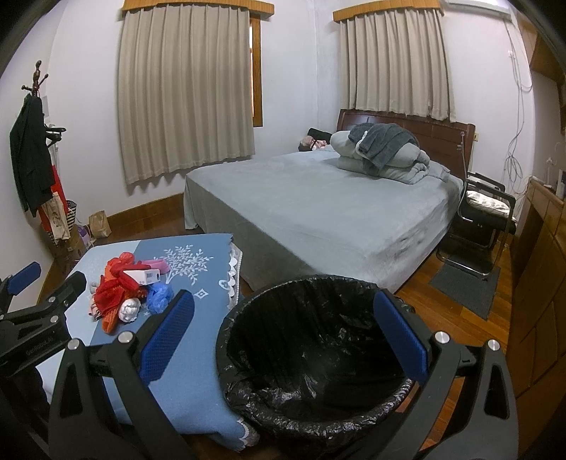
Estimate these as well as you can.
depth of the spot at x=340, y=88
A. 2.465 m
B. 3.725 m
A
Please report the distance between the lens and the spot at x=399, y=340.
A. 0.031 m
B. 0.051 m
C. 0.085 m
C
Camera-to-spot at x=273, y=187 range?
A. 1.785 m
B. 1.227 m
B
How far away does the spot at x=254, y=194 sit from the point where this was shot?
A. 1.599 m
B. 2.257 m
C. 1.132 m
C
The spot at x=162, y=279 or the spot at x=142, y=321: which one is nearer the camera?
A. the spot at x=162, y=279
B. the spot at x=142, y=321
B
